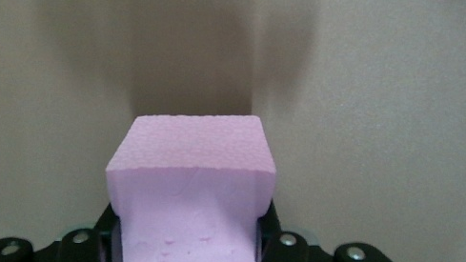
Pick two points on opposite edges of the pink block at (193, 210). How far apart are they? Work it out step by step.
Real size ≈ 5.3 cm
Opposite edges: (115, 210), (266, 210)
Size in the image = 266 - 115 = 151 px
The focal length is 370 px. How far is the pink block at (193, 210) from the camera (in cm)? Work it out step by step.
Depth = focal length × real size / size in the image = 370 × 5.3 / 151 = 13.0 cm
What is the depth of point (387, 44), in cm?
17.8
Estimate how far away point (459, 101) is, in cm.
17.9
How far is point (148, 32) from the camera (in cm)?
19.7
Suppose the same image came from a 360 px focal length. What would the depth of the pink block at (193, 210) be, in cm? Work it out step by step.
Depth = focal length × real size / size in the image = 360 × 5.3 / 151 = 12.6 cm
